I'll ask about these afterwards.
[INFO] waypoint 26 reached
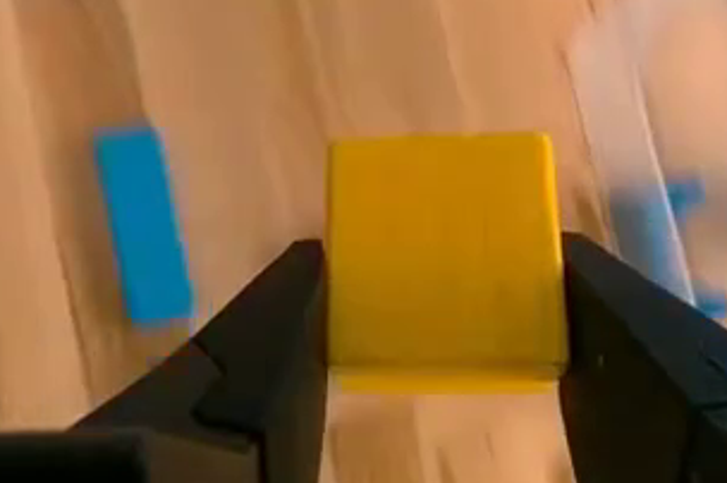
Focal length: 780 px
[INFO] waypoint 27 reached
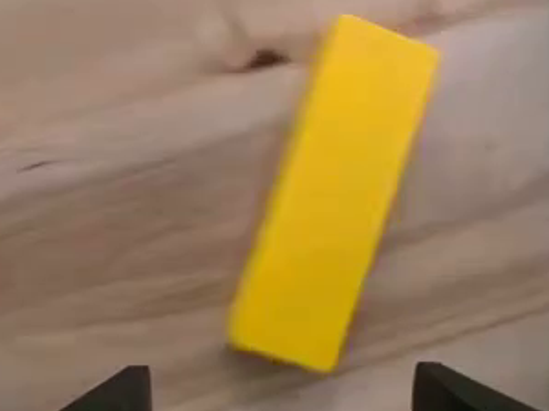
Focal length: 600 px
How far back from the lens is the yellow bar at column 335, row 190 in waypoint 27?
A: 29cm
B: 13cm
B
